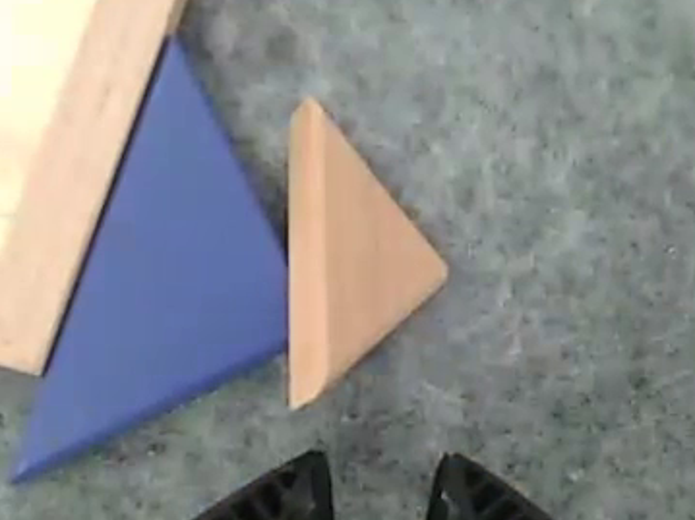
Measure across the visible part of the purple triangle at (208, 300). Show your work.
True size ≈ 3.1 cm
Edge pixels: (85, 256), (287, 329)
Size in the image = √((287 - 85)² + (329 - 256)²) = 215 px
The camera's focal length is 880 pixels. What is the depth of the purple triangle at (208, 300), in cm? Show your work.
Distance = focal length · true size / size in the image = 880 · 3.1 / 215 = 12.7 cm
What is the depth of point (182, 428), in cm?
13.3
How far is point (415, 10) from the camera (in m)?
0.142
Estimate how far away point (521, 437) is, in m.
0.142
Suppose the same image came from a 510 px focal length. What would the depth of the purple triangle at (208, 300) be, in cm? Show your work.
Distance = focal length · true size / size in the image = 510 · 3.1 / 215 = 7.4 cm
